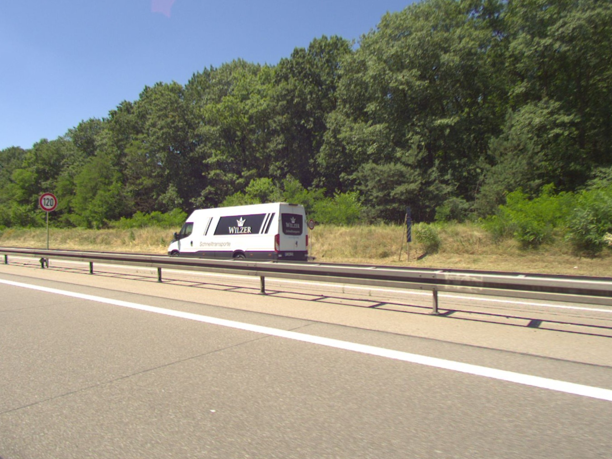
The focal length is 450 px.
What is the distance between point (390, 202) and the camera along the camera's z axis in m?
39.9

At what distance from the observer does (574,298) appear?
21.4 ft

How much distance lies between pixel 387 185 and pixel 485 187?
10.9 metres

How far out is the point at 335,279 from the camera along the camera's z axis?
28.8ft

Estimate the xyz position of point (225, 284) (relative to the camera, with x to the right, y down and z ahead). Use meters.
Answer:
(-2.27, 1.51, 12.47)

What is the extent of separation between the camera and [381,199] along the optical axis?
131 feet

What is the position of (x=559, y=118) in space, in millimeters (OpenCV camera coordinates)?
(20456, -8777, 38834)

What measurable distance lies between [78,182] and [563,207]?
7308cm

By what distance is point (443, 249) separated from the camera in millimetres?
28903

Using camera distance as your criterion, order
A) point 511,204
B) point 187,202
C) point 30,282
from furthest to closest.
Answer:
1. point 187,202
2. point 511,204
3. point 30,282

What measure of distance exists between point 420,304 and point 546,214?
2108 centimetres

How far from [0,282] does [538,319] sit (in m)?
13.8

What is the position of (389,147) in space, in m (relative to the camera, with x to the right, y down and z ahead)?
(8.12, -7.95, 45.66)

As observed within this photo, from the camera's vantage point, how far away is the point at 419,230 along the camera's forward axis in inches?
1253

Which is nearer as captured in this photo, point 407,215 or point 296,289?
point 296,289

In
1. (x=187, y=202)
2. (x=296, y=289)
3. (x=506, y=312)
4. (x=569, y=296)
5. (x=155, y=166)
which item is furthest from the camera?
(x=155, y=166)

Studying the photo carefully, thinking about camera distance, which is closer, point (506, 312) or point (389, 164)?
point (506, 312)

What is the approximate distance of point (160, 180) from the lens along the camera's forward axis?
7614 centimetres

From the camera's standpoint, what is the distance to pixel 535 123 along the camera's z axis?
38730mm

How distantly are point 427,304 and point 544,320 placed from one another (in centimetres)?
210

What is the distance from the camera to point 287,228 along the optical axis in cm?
1620

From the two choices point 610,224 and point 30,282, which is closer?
point 30,282

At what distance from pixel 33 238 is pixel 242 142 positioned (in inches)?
1396
